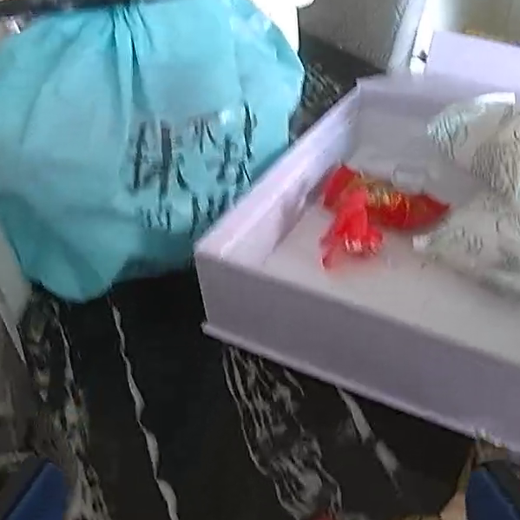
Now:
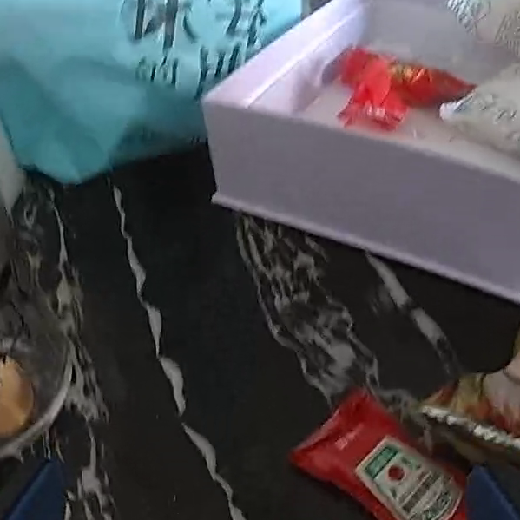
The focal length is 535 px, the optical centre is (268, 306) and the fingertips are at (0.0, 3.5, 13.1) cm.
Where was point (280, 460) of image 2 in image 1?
out of view
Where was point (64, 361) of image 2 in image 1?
[74, 476]
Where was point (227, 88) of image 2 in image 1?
[216, 240]
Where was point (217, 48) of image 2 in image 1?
[208, 193]
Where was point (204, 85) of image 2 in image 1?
[196, 227]
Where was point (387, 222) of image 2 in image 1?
[355, 365]
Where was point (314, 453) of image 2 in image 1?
out of view
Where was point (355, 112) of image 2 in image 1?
[335, 242]
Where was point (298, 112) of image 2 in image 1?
[281, 249]
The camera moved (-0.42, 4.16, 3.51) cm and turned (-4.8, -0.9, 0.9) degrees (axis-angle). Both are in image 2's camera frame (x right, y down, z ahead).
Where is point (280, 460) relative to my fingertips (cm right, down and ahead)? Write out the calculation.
Match in image 1: out of view, so can't triangulate
Depth by eye ≈ 18.1 cm
Right of the camera ≈ 0.4 cm
Down from the camera ≈ 5.4 cm
From the fingertips = (right, down, depth) - fingertips = (0.4, 5.4, 18.1) - (0.0, 3.5, 13.1) = (0.4, 1.9, 5.0) cm
Is that point where the fingertips would close? no
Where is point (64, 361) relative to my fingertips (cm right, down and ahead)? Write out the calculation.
Match in image 1: (74, 476)
Lens distortion: too large to triangulate
Depth by eye ≈ 20.1 cm
Right of the camera ≈ -8.1 cm
Down from the camera ≈ 2.2 cm
From the fingertips = (right, down, depth) - fingertips = (-8.1, 2.2, 20.1) - (0.0, 3.5, 13.1) = (-8.1, -1.3, 7.0) cm
Is that point where the fingertips would close? no
